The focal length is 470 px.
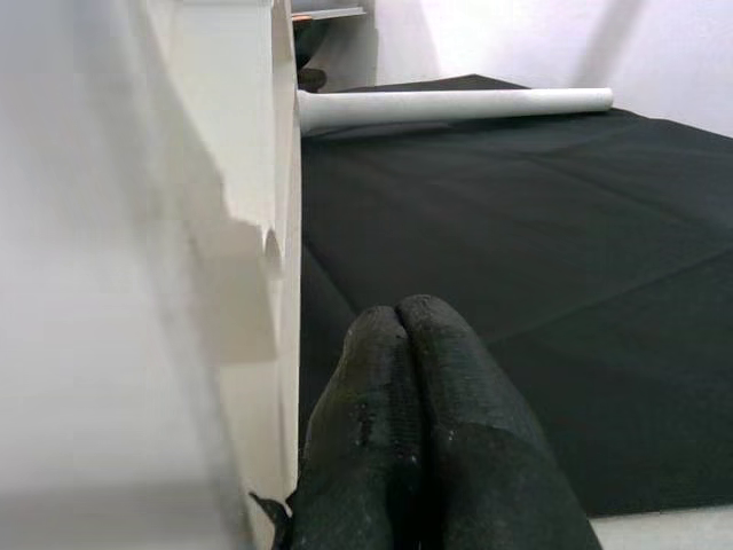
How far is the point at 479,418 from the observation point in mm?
60

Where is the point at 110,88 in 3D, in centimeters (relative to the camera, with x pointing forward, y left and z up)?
(7.7, 4.4, 3.1)

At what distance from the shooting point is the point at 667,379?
0.280 metres

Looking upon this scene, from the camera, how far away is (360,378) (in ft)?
0.219

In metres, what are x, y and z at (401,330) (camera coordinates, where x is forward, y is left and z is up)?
(0.080, -0.005, -0.010)

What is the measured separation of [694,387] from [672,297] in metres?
0.109

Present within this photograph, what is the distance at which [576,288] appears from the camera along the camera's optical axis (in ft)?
1.243

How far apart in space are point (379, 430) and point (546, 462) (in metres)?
0.022

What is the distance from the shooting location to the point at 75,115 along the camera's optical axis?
73mm

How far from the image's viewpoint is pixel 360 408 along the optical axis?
0.062 metres

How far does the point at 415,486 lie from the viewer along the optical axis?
0.058 meters

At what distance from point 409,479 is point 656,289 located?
1.265ft

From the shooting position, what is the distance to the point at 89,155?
0.074 m

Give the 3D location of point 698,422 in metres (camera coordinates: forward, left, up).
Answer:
(0.251, -0.179, -0.081)

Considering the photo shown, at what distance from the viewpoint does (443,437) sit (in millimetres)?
59
